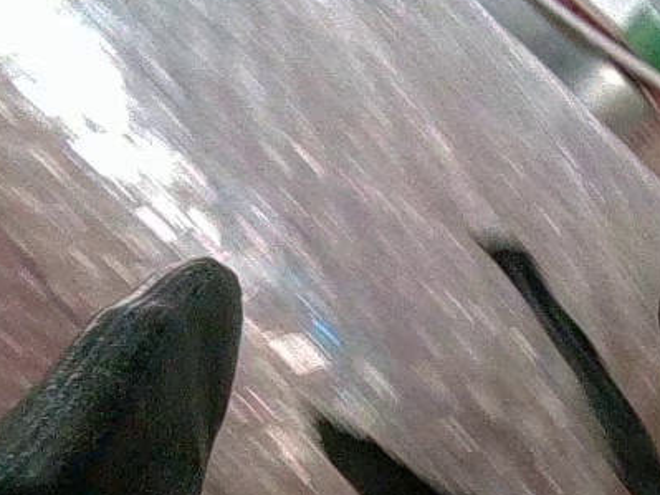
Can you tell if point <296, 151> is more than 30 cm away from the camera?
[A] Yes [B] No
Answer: [B]
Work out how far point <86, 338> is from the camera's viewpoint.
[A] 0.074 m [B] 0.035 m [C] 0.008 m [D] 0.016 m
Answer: [A]
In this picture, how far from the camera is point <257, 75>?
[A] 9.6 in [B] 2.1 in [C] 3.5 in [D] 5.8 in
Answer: [D]
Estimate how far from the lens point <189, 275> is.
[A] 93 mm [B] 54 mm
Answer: [A]
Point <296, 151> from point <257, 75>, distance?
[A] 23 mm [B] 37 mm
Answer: [A]
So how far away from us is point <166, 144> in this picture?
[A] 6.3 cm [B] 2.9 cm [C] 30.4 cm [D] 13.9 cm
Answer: [D]
